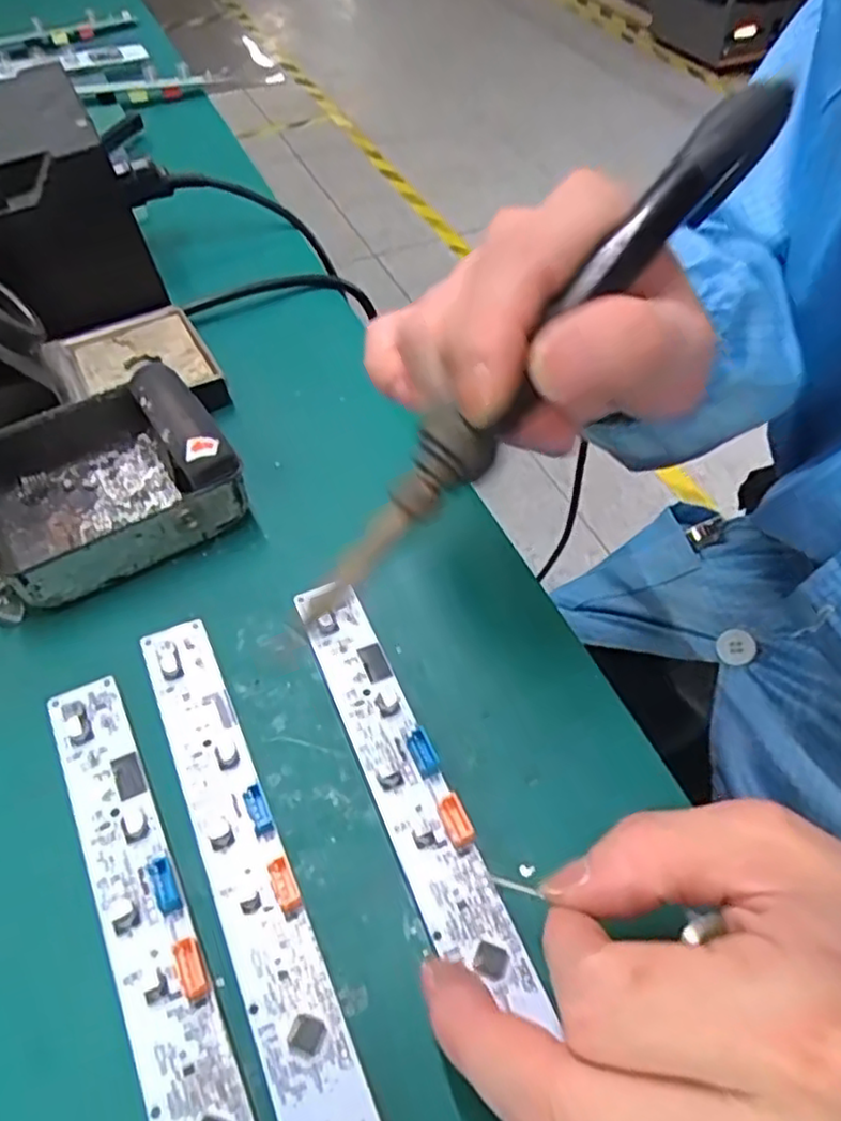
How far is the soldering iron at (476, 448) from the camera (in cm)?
19.1
